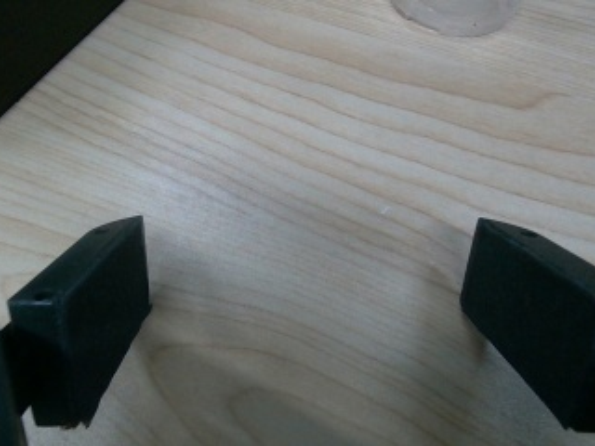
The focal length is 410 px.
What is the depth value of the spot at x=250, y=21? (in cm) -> The spot at x=250, y=21 sits about 15.0 cm away.
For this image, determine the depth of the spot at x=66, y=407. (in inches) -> Roughly 2.3 in from the viewpoint.
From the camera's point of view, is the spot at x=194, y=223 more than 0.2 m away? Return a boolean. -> false
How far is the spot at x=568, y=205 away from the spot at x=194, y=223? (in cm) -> About 10.5 cm.
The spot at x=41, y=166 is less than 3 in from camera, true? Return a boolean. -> false
